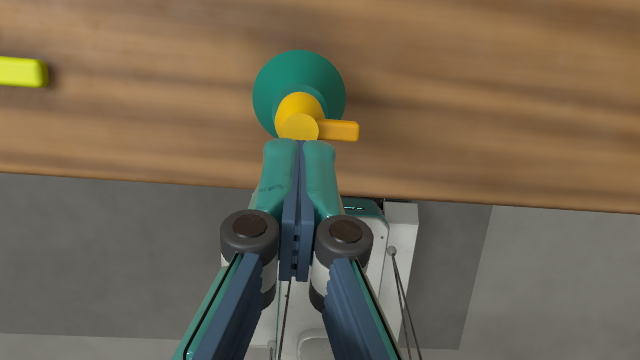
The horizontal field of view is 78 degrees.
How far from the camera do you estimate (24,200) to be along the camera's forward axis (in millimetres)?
1259

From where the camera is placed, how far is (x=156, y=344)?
146.0 cm

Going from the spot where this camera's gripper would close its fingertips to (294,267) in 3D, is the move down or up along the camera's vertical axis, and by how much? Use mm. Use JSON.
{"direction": "down", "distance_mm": 22}

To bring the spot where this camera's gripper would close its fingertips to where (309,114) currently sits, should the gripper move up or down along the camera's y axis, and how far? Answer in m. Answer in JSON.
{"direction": "up", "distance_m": 0.029}

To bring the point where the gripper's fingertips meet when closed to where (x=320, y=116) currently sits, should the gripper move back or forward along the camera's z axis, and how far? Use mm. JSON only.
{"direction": "forward", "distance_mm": 31}

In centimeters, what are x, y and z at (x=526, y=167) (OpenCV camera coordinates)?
(21.1, -1.3, 40.7)

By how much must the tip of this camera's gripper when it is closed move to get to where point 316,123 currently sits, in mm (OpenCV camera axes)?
(6, -25, 18)

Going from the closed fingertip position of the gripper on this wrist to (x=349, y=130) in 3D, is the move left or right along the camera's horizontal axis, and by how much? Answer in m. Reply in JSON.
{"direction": "right", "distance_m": 0.020}

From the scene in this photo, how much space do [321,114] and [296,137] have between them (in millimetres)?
20

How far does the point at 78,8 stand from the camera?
340mm

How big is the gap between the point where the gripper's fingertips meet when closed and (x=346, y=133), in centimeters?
3.8

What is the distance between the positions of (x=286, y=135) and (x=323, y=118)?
22 mm

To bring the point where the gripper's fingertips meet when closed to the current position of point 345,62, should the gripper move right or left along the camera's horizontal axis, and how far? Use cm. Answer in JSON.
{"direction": "right", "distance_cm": 3.1}

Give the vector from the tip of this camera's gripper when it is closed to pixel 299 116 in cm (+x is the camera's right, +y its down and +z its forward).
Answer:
(0.0, -2.8, 1.7)

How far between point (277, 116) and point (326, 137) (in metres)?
0.024

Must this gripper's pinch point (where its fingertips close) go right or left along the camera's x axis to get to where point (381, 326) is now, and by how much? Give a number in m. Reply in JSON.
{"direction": "right", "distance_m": 0.020}

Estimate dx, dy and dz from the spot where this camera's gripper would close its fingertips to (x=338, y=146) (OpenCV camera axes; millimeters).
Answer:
(26, -36, 254)

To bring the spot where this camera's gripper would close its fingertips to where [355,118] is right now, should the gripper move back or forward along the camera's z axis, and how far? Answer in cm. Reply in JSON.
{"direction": "forward", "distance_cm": 24.6}

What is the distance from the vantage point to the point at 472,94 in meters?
0.381

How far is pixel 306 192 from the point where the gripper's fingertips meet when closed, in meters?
0.021
